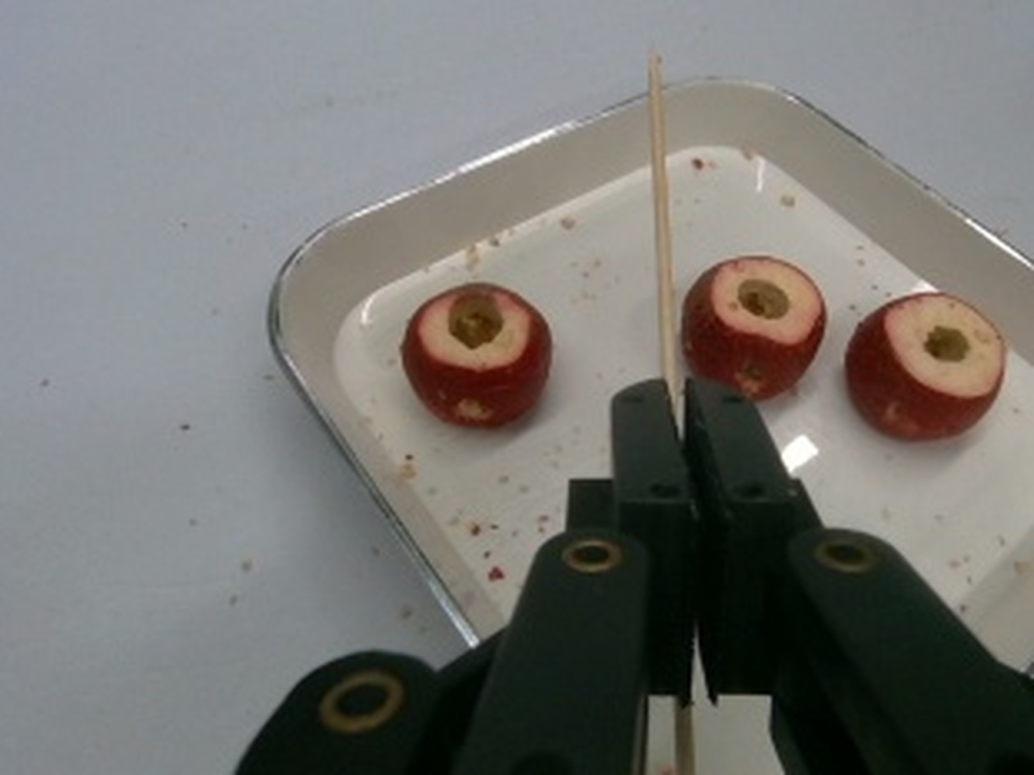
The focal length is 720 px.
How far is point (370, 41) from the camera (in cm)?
22.5
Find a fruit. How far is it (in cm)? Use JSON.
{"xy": [477, 344], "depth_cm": 14.5}
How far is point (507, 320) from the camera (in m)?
0.141
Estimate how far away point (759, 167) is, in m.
0.202
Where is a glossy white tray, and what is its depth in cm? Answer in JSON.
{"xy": [1015, 507], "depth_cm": 14.9}
